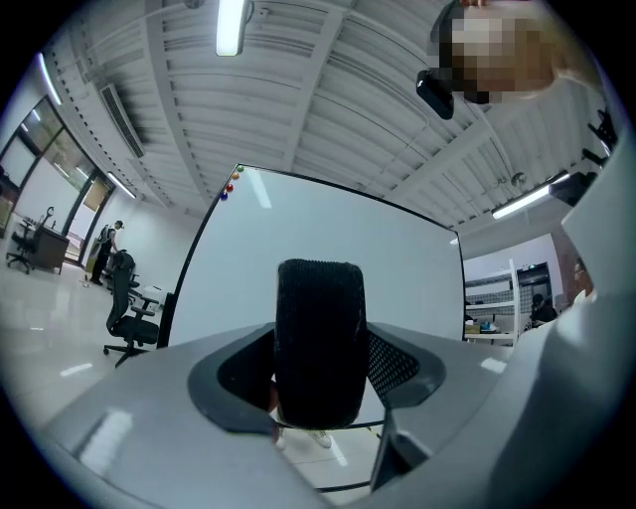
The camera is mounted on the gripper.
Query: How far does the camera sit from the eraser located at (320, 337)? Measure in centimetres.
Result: Approx. 8.9 cm.
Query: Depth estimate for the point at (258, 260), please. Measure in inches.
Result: Approx. 17.9 in.
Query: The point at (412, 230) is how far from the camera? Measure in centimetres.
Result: Approx. 61.1 cm.
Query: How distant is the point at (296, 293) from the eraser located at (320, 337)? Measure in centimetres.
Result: Approx. 3.3 cm.
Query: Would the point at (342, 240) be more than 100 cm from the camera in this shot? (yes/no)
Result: No.
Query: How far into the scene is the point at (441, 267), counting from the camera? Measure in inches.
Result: Approx. 22.8 in.
